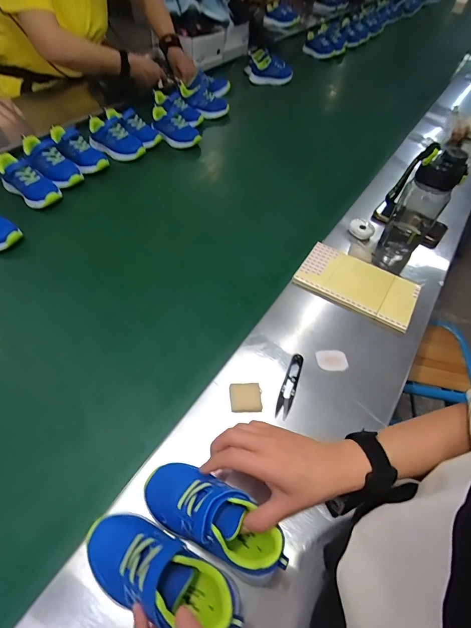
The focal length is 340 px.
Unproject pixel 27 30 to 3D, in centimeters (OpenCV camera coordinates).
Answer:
(-54.8, -74.6, 89.3)

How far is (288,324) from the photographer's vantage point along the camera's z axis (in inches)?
45.54

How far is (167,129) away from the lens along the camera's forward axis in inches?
37.04

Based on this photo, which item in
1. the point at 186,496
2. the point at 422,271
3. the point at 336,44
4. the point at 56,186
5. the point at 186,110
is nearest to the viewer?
the point at 186,496

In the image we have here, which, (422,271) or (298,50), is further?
(298,50)

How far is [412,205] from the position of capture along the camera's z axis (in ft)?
2.193

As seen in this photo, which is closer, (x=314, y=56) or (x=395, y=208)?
(x=395, y=208)

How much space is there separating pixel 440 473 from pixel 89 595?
1.255 ft

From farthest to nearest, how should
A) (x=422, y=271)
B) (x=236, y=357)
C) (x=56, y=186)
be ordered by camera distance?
(x=56, y=186) > (x=422, y=271) > (x=236, y=357)

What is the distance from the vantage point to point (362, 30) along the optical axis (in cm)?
168.0

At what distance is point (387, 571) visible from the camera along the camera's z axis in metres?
0.244

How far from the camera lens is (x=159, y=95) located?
1014 millimetres

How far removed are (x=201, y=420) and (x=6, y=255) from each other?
0.503m

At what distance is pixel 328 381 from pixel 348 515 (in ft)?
0.589

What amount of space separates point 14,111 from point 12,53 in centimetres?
20.6

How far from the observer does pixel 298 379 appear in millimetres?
510

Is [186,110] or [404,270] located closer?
[404,270]

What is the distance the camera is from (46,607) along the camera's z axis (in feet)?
1.124

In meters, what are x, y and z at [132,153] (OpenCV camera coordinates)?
(-0.271, -0.422, 0.892)

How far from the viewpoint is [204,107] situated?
3.442 feet

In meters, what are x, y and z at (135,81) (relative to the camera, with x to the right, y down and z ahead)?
(-0.300, -0.695, 1.013)

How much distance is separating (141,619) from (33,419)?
1.085 feet

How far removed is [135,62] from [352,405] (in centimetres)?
107.9
